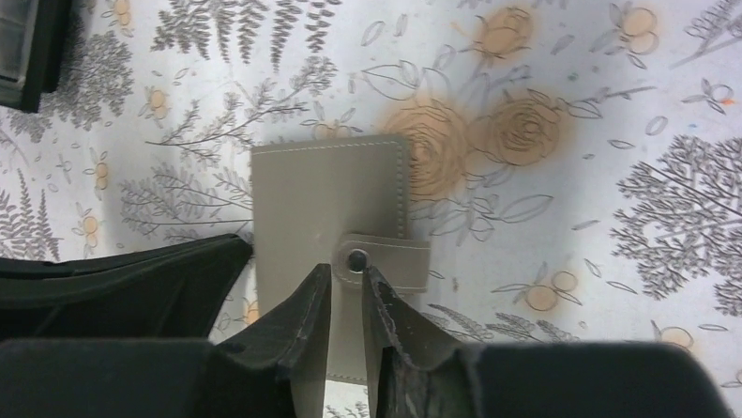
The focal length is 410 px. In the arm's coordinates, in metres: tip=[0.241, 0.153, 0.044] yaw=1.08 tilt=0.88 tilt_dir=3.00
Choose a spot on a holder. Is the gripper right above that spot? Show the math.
Holder: pixel (326, 197)
Where the gripper would land: (358, 269)
Offset right in the image ≈ -0.019 m
Offset up in the image ≈ 0.029 m
Image right, in the arm's axes = (cos(yaw), sin(yaw)) = (cos(1.08), sin(1.08)) = (0.471, 0.882)
Image up, in the arm's axes = (-sin(yaw), cos(yaw)) = (-0.882, 0.471)
Move = offset right · image right + offset up · image up = -0.019 · (0.471, 0.882) + 0.029 · (-0.882, 0.471) = (-0.035, -0.003) m
Target = tip + move = (0.241, 0.153) + (-0.035, -0.003) = (0.206, 0.150) m
Distance to move = √((-0.035)² + (-0.003)²) = 0.035 m
Lined up (within 0.02 m)? 0.035 ≥ 0.02, so no
